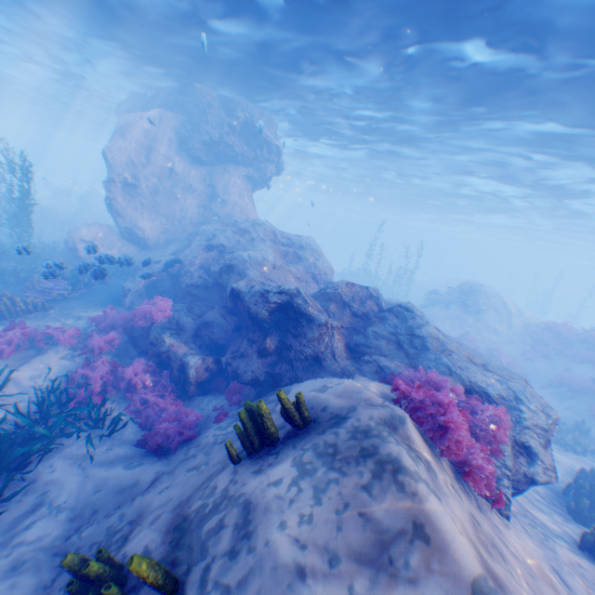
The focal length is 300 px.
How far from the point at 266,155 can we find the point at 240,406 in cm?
1803

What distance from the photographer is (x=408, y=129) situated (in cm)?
1773

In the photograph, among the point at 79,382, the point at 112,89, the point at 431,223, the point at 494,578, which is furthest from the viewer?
the point at 431,223

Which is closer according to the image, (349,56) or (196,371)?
(196,371)

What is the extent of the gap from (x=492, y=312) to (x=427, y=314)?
15.0ft

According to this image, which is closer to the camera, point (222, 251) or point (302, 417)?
point (302, 417)

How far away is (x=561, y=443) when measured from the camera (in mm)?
12703

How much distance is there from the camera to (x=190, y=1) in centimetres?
1110

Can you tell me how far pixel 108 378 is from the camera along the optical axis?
8.21m

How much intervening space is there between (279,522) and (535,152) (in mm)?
22104

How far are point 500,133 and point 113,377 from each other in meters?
20.4

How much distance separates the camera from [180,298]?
11883 mm

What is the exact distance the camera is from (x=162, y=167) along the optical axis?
711 inches

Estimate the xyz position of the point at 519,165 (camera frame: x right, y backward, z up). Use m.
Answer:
(14.35, -19.25, 8.51)

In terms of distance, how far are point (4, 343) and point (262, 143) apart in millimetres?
17027

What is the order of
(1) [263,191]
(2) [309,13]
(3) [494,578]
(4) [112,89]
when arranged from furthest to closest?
1. (1) [263,191]
2. (4) [112,89]
3. (2) [309,13]
4. (3) [494,578]

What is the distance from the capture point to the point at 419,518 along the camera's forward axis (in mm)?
2805

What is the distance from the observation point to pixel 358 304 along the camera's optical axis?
33.2 feet

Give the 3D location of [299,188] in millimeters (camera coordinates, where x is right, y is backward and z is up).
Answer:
(400, -51219, 18807)

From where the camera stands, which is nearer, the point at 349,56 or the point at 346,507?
the point at 346,507

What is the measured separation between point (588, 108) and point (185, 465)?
1842cm

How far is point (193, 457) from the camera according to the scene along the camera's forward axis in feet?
17.9

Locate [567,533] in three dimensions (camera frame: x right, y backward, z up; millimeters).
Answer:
(6082, -6699, -5307)
